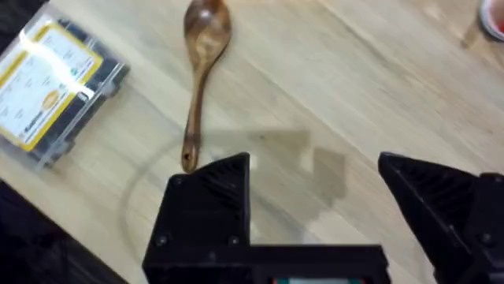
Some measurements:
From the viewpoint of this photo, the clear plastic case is three hundred eighty-six millimetres away.
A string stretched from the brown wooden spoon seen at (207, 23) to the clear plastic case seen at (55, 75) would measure two hundred nineteen millimetres.
